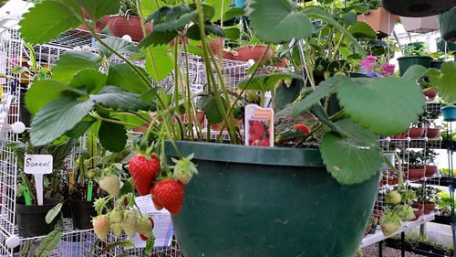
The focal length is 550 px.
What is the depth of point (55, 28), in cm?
74.7
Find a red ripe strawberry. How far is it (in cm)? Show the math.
Pixel: (143, 172)
Endpoints: (141, 195), (144, 156)
Apparent size = √((144 − 141)² + (195 − 156)²) = 39 px
True size ≈ 4.8 cm
Depth = focal length × true size ÷ apparent size = 550 × 4.8 ÷ 39 = 67.7 cm
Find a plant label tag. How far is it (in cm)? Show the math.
Pixel: (38, 170)
Endpoints: (36, 155), (40, 204)
Apparent size = √((40 − 36)² + (204 − 155)²) = 49 px
True size ≈ 11.0 cm
Depth = focal length × true size ÷ apparent size = 550 × 11.0 ÷ 49 = 123.5 cm
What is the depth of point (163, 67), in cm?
88.3
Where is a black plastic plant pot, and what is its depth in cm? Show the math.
Pixel: (35, 218)
Endpoints: (17, 229), (59, 201)
Apparent size = √((59 − 17)² + (229 − 201)²) = 50 px
True size ≈ 11.5 cm
Depth = focal length × true size ÷ apparent size = 550 × 11.5 ÷ 50 = 126.5 cm
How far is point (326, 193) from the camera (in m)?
0.701
